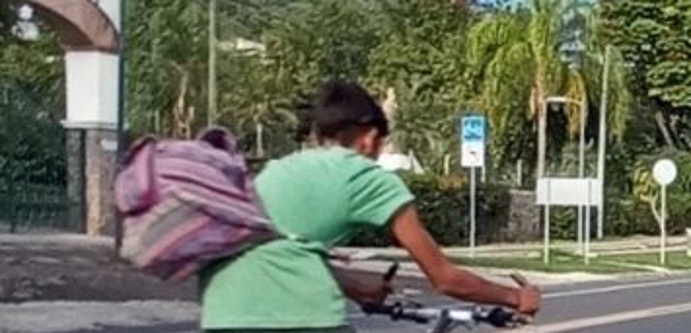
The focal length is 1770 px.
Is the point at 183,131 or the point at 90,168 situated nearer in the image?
the point at 90,168

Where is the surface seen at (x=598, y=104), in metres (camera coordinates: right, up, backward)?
(8.12, 2.00, -57.03)

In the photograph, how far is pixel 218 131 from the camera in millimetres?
5277

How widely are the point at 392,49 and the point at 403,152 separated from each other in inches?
247

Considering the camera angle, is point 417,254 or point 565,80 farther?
point 565,80

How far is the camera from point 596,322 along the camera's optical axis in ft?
67.8

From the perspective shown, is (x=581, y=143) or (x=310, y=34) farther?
(x=310, y=34)

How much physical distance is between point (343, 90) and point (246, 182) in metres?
0.47

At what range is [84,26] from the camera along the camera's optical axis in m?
36.8

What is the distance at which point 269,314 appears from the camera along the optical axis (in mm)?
5080

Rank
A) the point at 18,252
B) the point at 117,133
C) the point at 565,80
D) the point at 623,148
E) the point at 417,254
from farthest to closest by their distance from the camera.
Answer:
1. the point at 623,148
2. the point at 565,80
3. the point at 117,133
4. the point at 18,252
5. the point at 417,254

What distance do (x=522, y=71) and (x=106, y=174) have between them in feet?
65.7

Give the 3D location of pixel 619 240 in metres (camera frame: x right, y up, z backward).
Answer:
(8.91, -2.41, -57.56)

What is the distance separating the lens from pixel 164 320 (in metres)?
21.5

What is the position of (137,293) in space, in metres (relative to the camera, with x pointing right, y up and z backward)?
(-2.92, -1.78, -24.74)

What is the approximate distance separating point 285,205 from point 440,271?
54cm

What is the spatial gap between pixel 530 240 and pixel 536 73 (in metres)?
5.43

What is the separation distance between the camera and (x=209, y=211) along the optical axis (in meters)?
5.00

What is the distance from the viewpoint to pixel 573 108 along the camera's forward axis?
182 ft

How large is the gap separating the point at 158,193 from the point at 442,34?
6480cm

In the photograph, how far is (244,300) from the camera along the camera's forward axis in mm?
5099

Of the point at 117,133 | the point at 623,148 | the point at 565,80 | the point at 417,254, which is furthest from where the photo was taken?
the point at 623,148

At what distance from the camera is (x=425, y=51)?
219ft
